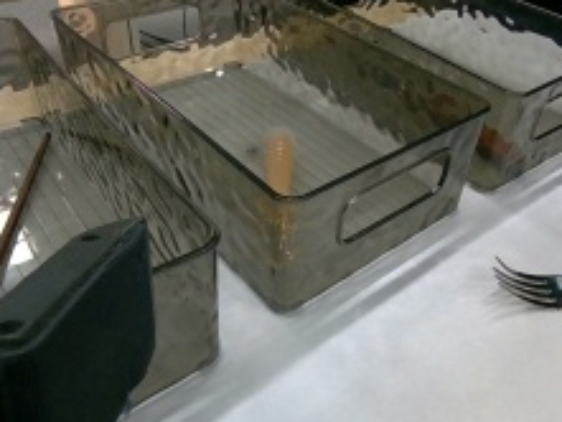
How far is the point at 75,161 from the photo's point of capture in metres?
0.374

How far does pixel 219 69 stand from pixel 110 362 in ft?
1.415

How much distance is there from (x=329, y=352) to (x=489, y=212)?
0.517 ft

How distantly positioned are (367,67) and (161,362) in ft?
0.784

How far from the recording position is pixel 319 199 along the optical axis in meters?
0.244

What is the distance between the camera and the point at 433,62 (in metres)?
0.359

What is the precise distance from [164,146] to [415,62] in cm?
17.8

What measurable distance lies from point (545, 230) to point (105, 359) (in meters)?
0.322

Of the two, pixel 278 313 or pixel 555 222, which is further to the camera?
pixel 555 222

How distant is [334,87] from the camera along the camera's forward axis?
413 millimetres

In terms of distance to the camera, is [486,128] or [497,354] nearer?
[497,354]

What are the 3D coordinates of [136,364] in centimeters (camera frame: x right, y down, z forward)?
(-2.4, 2.6, 9.5)

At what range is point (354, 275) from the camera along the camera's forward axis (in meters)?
0.307

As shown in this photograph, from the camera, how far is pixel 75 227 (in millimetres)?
328

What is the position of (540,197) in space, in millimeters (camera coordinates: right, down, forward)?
(179, -10, 365)

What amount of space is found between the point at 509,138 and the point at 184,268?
23.3 centimetres

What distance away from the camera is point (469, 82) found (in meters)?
0.340

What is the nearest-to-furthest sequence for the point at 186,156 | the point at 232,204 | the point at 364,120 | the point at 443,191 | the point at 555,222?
the point at 232,204
the point at 186,156
the point at 443,191
the point at 555,222
the point at 364,120

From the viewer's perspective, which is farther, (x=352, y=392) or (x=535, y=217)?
(x=535, y=217)

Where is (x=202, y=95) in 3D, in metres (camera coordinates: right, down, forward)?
(-0.063, -0.094, 0.456)

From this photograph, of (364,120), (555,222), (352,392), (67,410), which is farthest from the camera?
(364,120)

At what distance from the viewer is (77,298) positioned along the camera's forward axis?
7.5 cm

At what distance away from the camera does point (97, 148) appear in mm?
315
